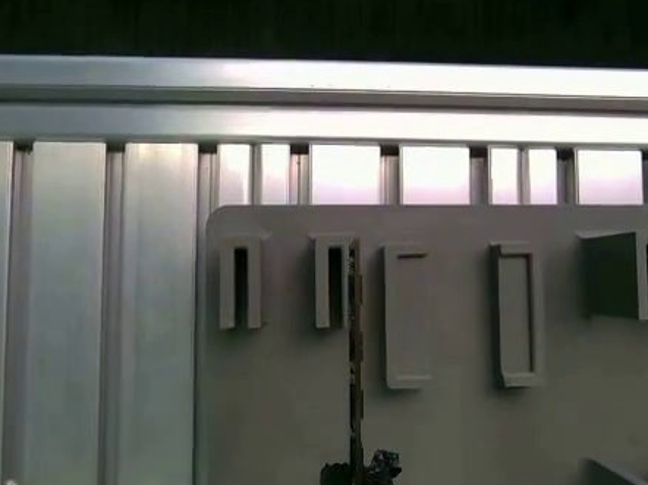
Can you estimate how far the spot at pixel (197, 179) is from the spot at pixel (254, 54)?
A) 17.7 inches
B) 34.9 inches
C) 8.9 inches
D) 69.0 inches
B
Can you estimate how far the spot at pixel (572, 282) is from the spot at pixel (32, 387)?
A) 6.3 inches
B) 9.1 inches
B
Can you estimate how far the spot at pixel (90, 69) is from the spot at pixel (332, 18)?
A) 176.2 inches
B) 36.2 inches
C) 103.9 inches
D) 61.3 inches
B
Distance from camera: which is greater, the spot at pixel (260, 432) or the spot at pixel (254, 54)?
A) the spot at pixel (254, 54)
B) the spot at pixel (260, 432)
A
